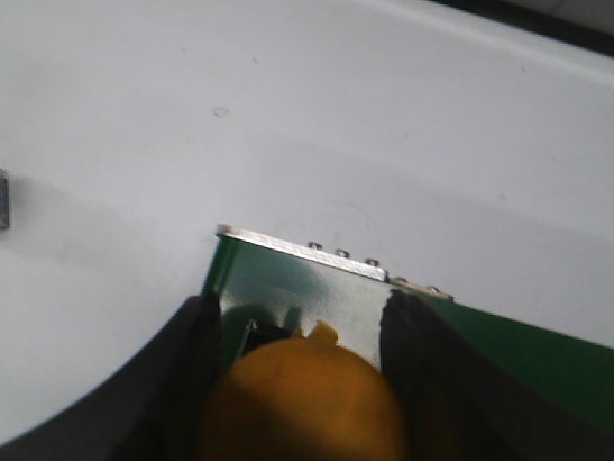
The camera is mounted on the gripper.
How much distance separates the camera from pixel (30,157)? [cm] Digits only.
Answer: 31.1
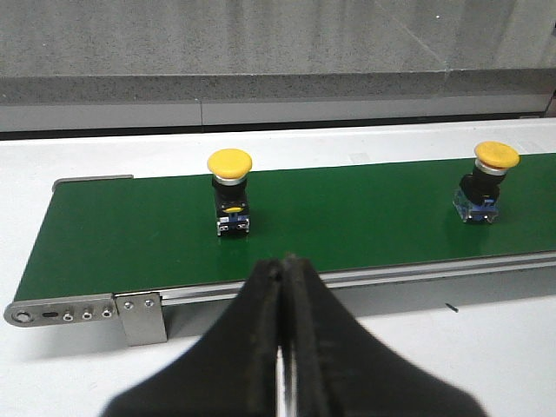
How much distance separates the camera from pixel (15,301)? [cm] Digits only.
Answer: 32.8
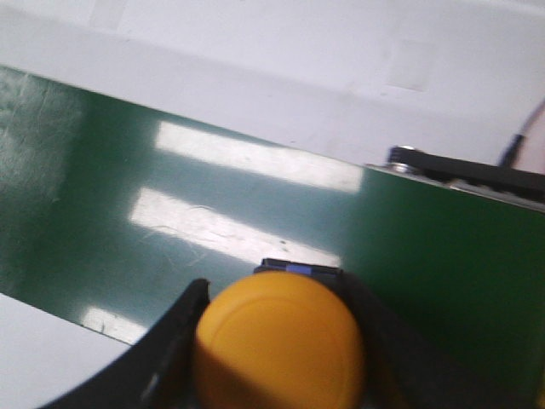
How much distance separates the camera from pixel (157,243)? [cm] Digits only.
Answer: 26.6
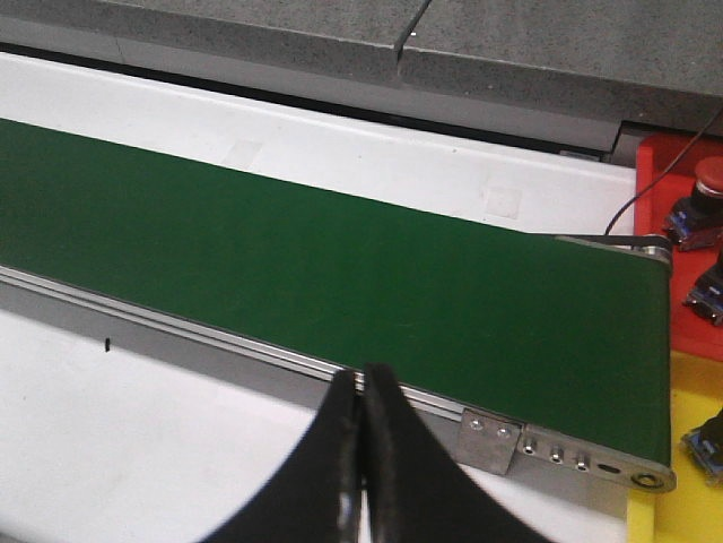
How much distance separates the camera from pixel (590,329)? [cm] Digits only.
Answer: 35.6
